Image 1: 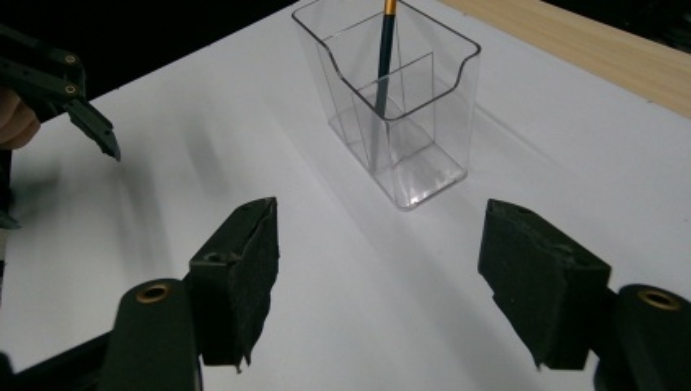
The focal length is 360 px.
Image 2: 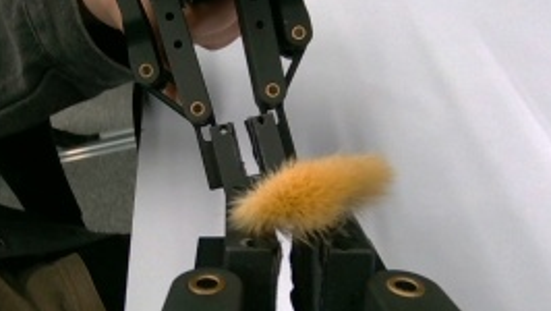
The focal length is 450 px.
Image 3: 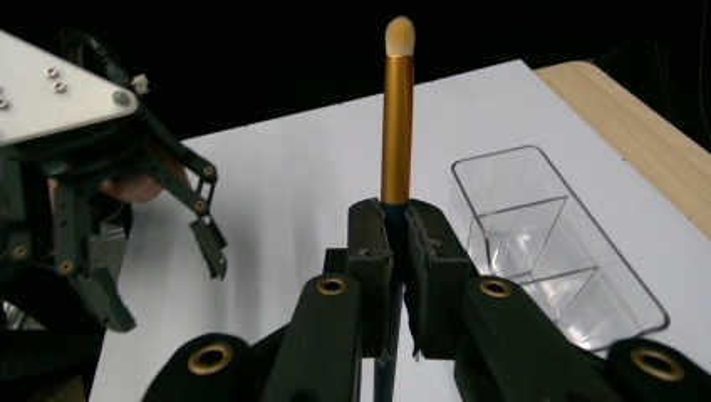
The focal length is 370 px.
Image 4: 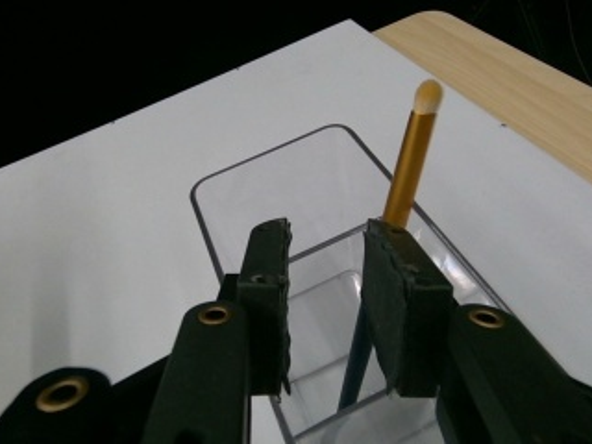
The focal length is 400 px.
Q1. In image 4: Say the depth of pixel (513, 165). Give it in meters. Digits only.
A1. 0.255

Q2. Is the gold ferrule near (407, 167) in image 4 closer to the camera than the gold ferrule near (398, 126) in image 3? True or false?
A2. false

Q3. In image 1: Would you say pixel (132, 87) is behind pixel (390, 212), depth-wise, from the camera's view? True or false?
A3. true

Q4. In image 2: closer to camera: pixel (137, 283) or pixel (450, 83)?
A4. pixel (137, 283)

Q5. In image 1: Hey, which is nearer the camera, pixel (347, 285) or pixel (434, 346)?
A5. pixel (434, 346)

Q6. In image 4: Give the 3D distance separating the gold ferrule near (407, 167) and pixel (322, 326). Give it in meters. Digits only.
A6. 0.118

